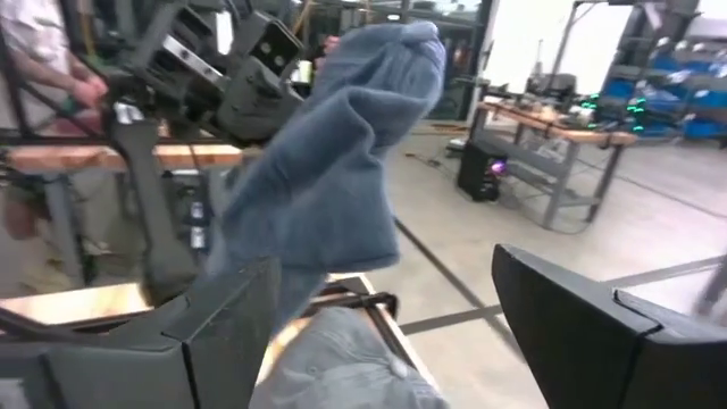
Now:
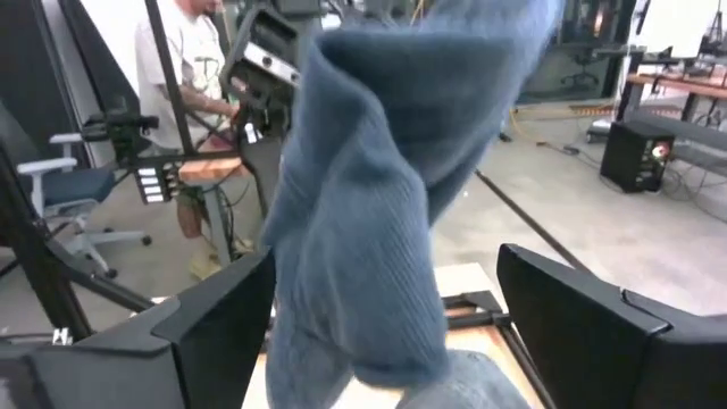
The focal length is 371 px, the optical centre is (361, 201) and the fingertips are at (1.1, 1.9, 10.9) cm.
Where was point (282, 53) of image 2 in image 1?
[195, 48]
